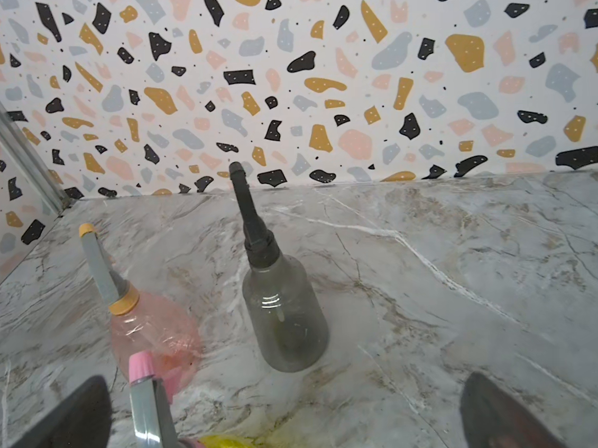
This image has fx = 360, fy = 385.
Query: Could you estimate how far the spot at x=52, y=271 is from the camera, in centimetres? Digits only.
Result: 63.5
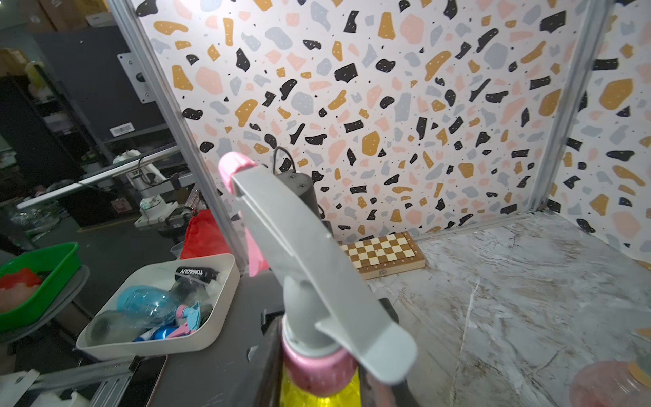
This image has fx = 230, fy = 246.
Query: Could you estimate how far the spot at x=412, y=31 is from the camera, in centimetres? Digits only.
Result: 54.1
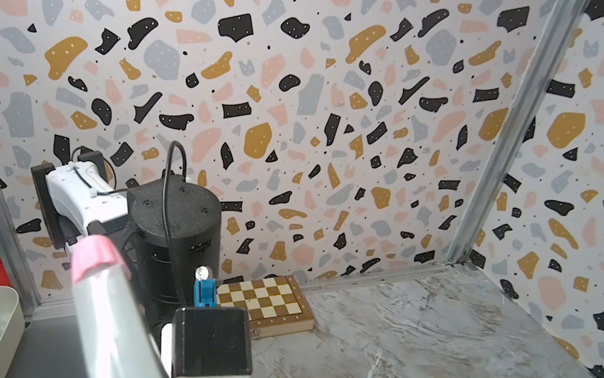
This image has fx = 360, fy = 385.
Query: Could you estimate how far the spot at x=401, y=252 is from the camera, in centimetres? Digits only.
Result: 97.6
